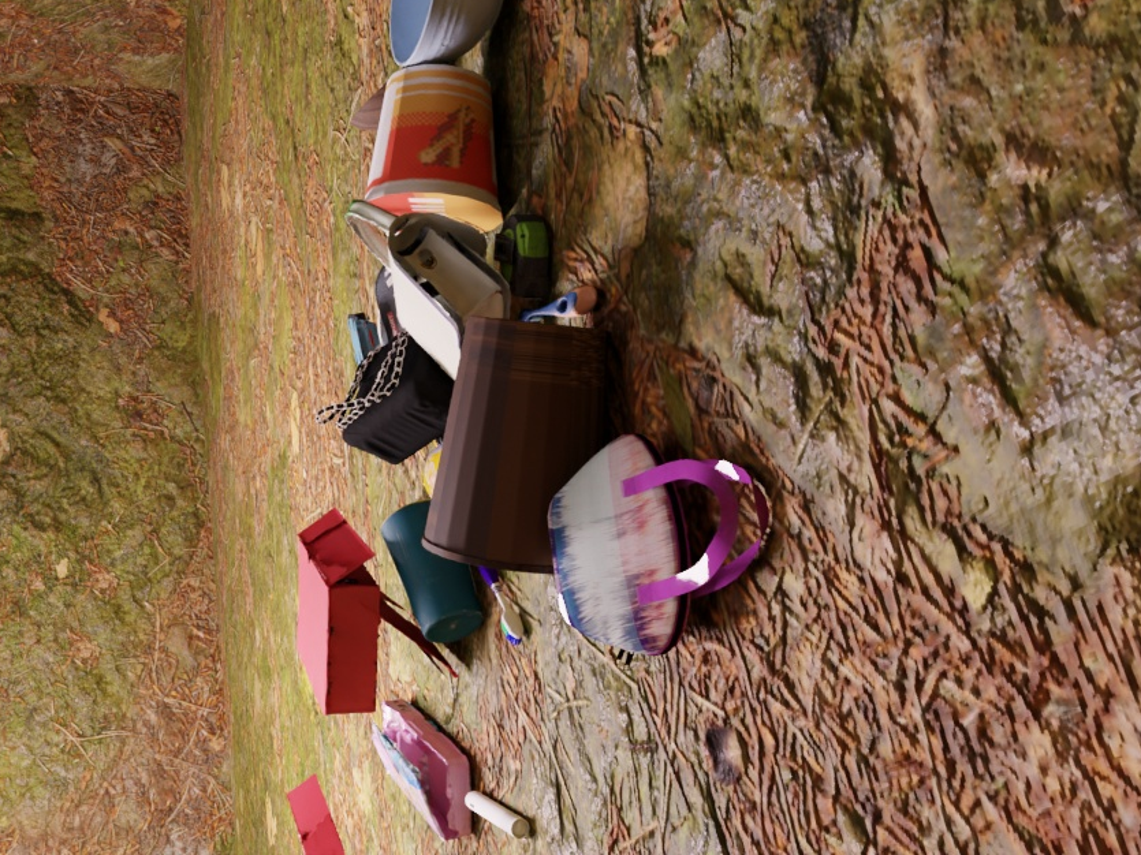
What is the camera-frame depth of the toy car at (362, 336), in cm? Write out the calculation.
Opposite edges: (349, 314), (360, 366)
Real span across the view ≈ 5.6 cm
Apparent span = √((360 - 349)² + (366 - 314)²) = 53 px
Focal length ≈ 1250 px
Distance = focal length × real span / apparent span = 1250 × 5.6 / 53 = 132.1 cm
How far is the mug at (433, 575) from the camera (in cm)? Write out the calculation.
Opposite edges: (406, 504), (461, 640)
Real span across the view ≈ 14.0 cm
Apparent span = √((461 - 406)² + (640 - 504)²) = 147 px
Distance = focal length × real span / apparent span = 1250 × 14.0 / 147 = 119.0 cm
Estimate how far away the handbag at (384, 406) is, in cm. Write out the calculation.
Opposite edges: (429, 354), (349, 445)
Real span across the view ≈ 11.4 cm
Apparent span = √((429 - 349)² + (445 - 354)²) = 121 px
Distance = focal length × real span / apparent span = 1250 × 11.4 / 121 = 117.8 cm
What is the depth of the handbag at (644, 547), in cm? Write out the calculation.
Opposite edges: (732, 462), (573, 627)
Real span across the view ≈ 14.1 cm
Apparent span = √((732 - 573)² + (627 - 462)²) = 229 px
Distance = focal length × real span / apparent span = 1250 × 14.1 / 229 = 77.0 cm
